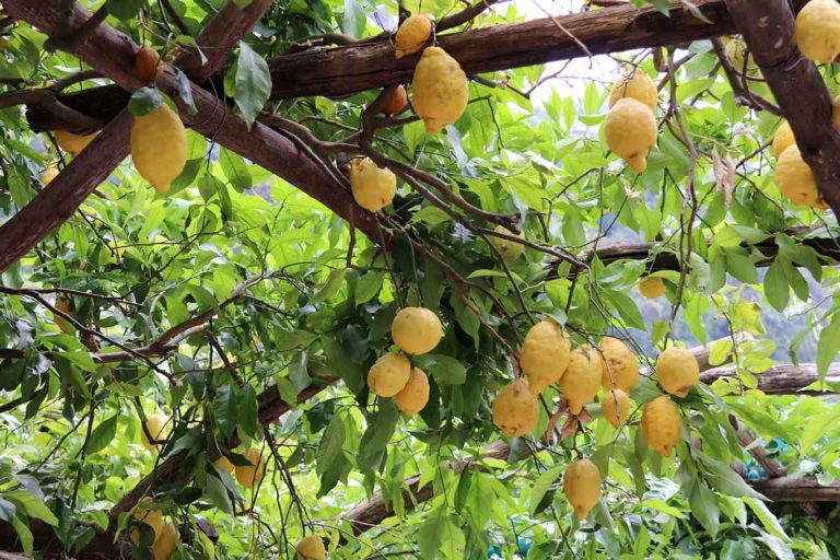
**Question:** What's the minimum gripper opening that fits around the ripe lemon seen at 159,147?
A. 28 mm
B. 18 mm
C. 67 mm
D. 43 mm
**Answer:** C. 67 mm

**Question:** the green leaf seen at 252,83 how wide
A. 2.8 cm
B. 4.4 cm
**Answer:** B. 4.4 cm

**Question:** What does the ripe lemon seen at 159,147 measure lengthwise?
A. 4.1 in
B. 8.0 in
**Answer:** A. 4.1 in

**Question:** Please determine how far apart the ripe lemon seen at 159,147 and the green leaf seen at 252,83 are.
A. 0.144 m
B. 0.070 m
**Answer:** A. 0.144 m

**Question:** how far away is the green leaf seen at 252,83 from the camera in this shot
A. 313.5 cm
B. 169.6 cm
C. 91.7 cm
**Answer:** B. 169.6 cm

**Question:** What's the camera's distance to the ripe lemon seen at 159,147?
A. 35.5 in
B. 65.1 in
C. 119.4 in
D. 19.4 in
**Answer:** B. 65.1 in

